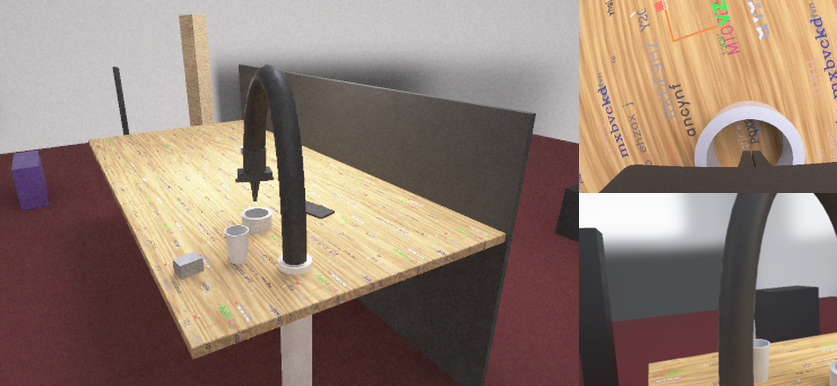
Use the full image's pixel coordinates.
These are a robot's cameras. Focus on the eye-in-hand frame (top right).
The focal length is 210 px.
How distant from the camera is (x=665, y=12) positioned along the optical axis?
0.224 m

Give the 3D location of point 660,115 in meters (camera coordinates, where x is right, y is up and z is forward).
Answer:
(-0.054, -0.020, 0.233)

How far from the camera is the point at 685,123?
0.229 metres

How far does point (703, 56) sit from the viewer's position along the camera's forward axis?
221 mm

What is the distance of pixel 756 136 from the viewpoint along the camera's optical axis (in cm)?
21.8

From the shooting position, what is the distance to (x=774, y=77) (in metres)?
0.210

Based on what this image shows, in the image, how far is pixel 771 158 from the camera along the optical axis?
0.217m

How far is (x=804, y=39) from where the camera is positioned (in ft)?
0.662

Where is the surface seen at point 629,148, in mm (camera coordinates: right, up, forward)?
(-97, -61, 243)

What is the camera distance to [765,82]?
0.696 ft

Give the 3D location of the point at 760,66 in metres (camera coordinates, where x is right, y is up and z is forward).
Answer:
(0.054, 0.031, 0.212)

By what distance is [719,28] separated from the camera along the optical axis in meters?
0.216
